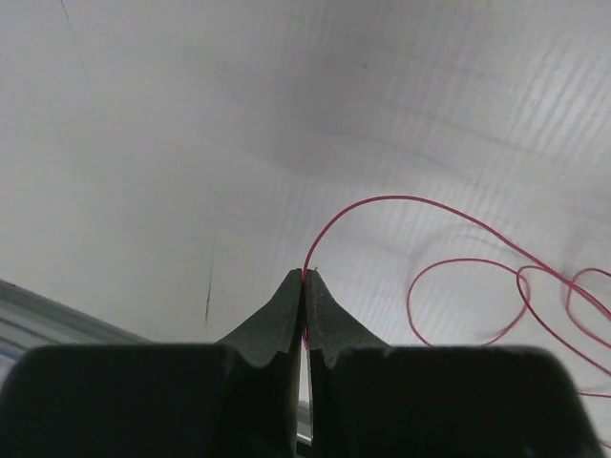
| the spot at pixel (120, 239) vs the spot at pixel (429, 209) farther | the spot at pixel (120, 239) |
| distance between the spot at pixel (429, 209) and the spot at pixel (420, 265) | 0.033 metres |
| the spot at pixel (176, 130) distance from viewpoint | 0.194 metres |
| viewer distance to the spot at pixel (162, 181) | 0.212 metres |
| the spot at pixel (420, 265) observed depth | 0.195 metres |
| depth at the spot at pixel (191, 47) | 0.170 metres |
